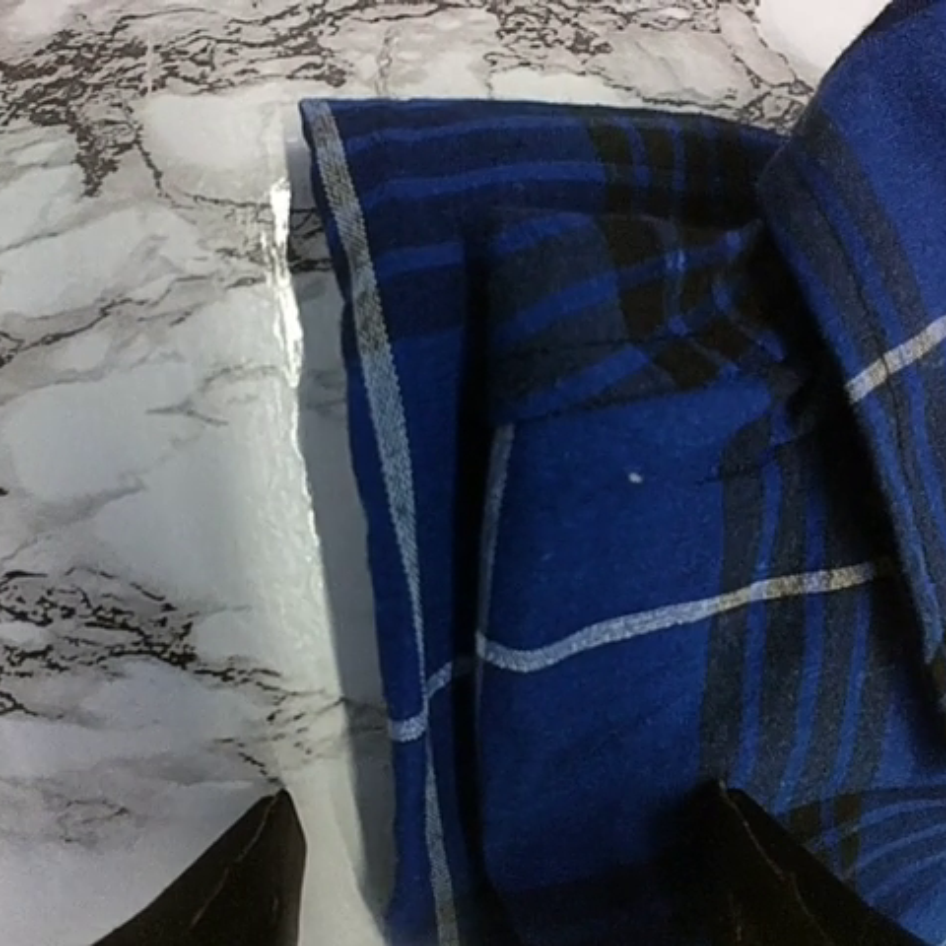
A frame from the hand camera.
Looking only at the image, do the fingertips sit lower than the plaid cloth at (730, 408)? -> yep
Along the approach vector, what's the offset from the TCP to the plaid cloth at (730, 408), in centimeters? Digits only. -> 1.2
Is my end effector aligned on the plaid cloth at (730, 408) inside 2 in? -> nope
